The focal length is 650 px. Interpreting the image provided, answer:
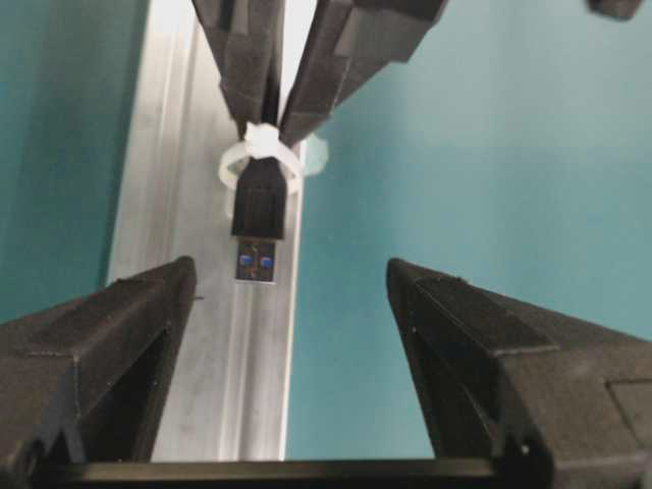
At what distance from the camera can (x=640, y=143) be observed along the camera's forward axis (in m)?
0.262

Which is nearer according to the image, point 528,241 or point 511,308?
point 511,308

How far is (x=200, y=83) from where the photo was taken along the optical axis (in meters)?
0.235

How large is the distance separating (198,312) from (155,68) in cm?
8.9

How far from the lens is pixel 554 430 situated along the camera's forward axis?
0.072m

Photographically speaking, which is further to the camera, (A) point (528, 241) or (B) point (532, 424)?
(A) point (528, 241)

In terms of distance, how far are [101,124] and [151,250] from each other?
2.48 inches

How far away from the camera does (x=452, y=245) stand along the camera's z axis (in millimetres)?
243

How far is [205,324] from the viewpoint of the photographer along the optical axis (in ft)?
0.672

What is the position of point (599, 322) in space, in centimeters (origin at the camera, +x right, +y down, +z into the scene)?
(10.7, 3.0, 24.1)

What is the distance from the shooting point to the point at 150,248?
209 millimetres

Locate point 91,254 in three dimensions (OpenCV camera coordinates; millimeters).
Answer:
(-78, 5, 228)

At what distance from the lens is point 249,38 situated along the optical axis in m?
0.132

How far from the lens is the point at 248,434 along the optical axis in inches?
7.76

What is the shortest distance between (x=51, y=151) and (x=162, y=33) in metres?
0.059

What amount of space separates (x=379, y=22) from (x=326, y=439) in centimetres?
14.5

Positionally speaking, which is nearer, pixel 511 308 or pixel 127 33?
pixel 511 308

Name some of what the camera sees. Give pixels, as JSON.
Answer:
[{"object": "ring", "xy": [261, 163]}]
